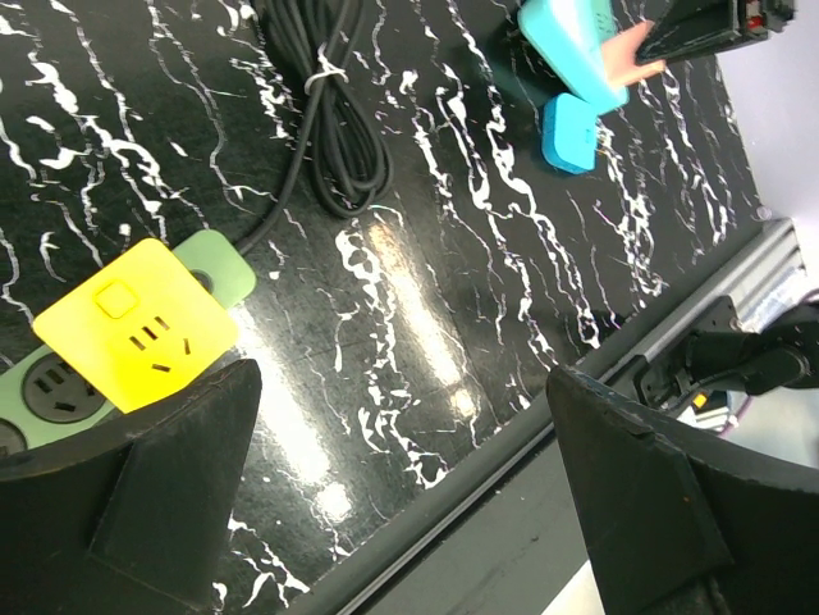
Q1. To get the peach-coloured plug sharp after focusing on the pale green power strip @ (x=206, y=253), would the focus have to move farther out?
[A] no
[B] yes
A1. B

Q2. A person facing the same way as the camera: which side of the peach-coloured plug is the yellow square socket block @ (x=141, y=327) on for them, right or left?
[A] left
[B] right
A2. A

Q3. If the robot visits the peach-coloured plug first and then the yellow square socket block @ (x=141, y=327), which way does it travel between them, right or left?
[A] left
[B] right
A3. A

Q4. If the gripper's lateral error is its position minus the pale green power strip's, with leftward positive in the camera view, is that error negative or positive?
[A] negative
[B] positive
A4. A

Q5. Sliding the pale green power strip straight sideways out of the frame, which way is the longer trip, left or right?
[A] right
[B] left
A5. A

Q6. Moving straight from the camera at a steady speed, which of the peach-coloured plug or the yellow square socket block @ (x=141, y=327) would be reached later?
[A] the peach-coloured plug
[B] the yellow square socket block
A6. A

